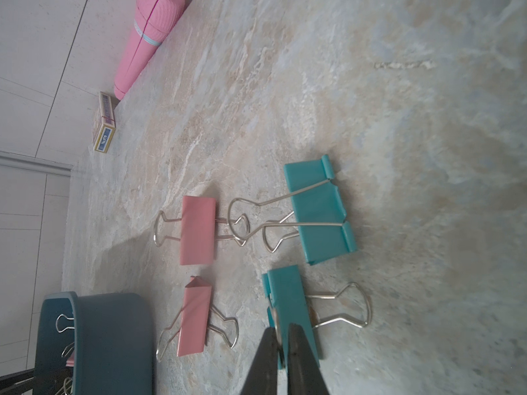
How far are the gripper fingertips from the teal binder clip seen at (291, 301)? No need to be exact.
25 millimetres
